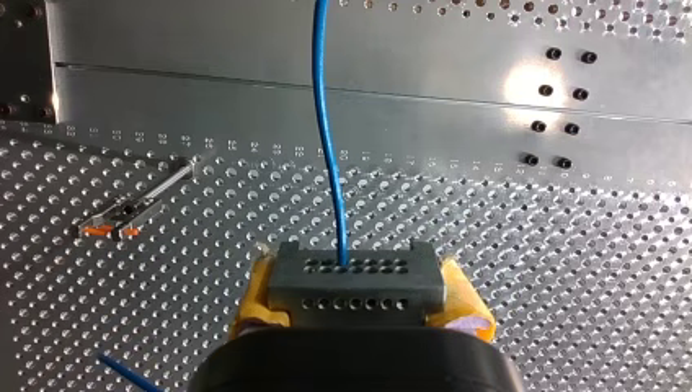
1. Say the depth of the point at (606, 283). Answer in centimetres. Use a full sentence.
The depth of the point at (606, 283) is 48.0 cm.
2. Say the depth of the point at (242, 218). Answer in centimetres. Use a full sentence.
The depth of the point at (242, 218) is 45.7 cm.
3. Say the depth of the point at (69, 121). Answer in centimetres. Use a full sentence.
The depth of the point at (69, 121) is 42.9 cm.
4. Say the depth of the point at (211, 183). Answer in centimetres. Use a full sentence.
The depth of the point at (211, 183) is 44.6 cm.
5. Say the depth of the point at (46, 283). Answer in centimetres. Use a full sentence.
The depth of the point at (46, 283) is 47.6 cm.
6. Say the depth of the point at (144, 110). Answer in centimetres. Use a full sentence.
The depth of the point at (144, 110) is 42.6 cm.
